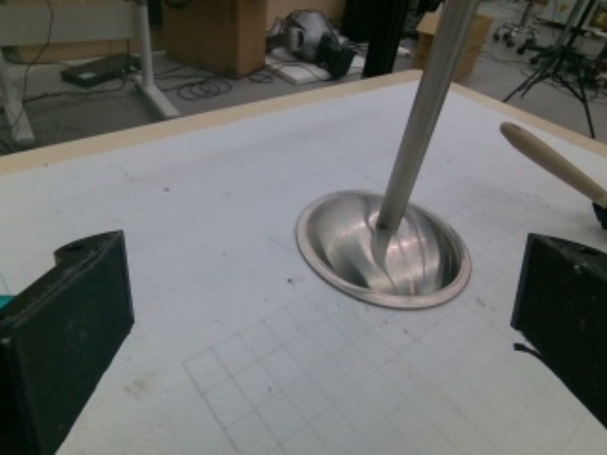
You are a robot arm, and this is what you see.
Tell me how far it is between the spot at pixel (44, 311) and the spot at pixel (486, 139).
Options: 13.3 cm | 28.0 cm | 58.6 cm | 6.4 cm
58.6 cm

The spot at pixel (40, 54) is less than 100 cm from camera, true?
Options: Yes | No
No

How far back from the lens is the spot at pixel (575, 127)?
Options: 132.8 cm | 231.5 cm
231.5 cm

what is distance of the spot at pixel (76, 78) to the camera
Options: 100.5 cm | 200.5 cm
200.5 cm

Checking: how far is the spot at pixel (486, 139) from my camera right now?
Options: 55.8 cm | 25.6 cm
55.8 cm

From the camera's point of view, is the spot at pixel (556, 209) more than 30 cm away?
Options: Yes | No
Yes

